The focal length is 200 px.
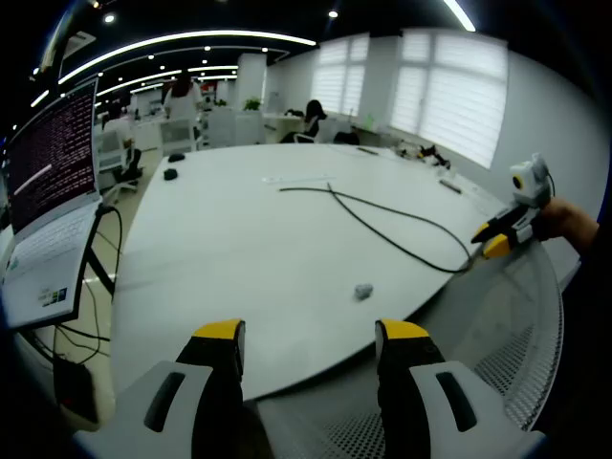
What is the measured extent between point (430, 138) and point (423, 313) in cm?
245.3

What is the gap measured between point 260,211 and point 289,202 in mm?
96

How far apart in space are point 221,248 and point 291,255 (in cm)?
14.4

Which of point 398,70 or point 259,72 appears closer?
point 398,70

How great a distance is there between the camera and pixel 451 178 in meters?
1.28

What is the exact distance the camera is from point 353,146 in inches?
55.27

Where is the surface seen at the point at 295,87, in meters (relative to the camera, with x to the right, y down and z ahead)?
(-0.326, -3.289, 3.764)

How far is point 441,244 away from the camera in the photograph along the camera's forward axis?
0.49 metres

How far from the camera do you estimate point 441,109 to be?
1710 millimetres

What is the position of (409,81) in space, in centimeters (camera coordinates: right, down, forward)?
(132.7, -198.4, 188.3)

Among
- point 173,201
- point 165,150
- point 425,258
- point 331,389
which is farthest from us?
point 165,150

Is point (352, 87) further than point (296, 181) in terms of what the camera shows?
Yes

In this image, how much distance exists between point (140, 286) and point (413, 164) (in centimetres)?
162.1

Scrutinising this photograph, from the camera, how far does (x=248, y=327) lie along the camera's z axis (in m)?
0.26

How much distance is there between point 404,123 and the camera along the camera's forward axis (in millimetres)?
2185

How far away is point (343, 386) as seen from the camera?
204mm

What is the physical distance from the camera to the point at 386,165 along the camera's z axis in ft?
3.58

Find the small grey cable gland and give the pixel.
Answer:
[362,290]
